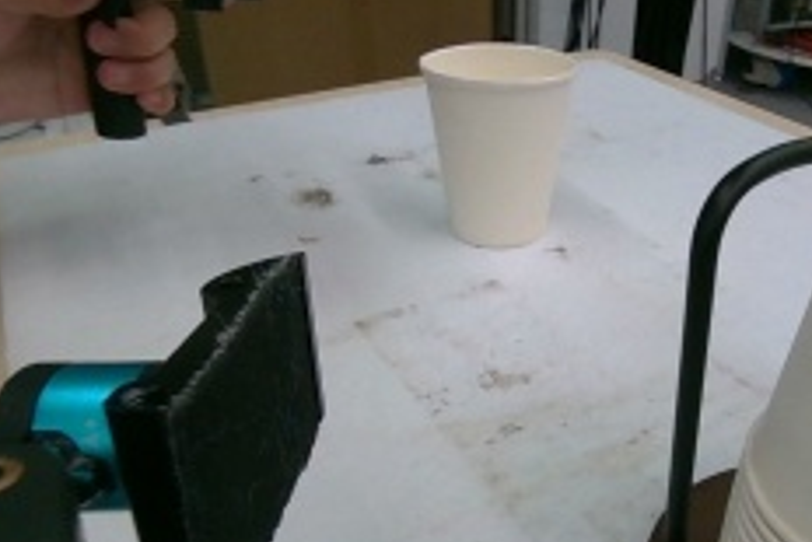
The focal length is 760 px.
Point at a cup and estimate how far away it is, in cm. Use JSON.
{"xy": [495, 82], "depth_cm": 35.1}
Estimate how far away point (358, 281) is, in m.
0.377
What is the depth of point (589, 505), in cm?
25.8
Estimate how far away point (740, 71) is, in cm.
300.3
